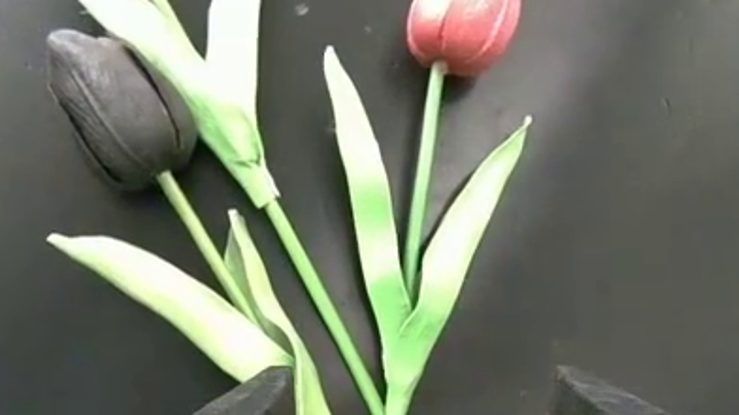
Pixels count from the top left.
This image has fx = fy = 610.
Input: To list the leaf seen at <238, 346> ahead of the red tulip seen at <464, 16> when naming things across the image from one edge to the other, which edge, left or right, do you begin at?
Output: left
Input: Pushing the red tulip seen at <464, 16> in a straight line until it touches the dark tulip seen at <119, 100>: which way does the red tulip seen at <464, 16> travel in the camera's view, right or left?
Output: left
Input: If you nudge a selection box from the leaf to the dark tulip seen at <119, 100> on this image using arrow keys, do you press right or left?
Output: left
Input: If you rotated this photo by 180 degrees, would the dark tulip seen at <119, 100> be the lower of the two, compared with the leaf?
Output: yes
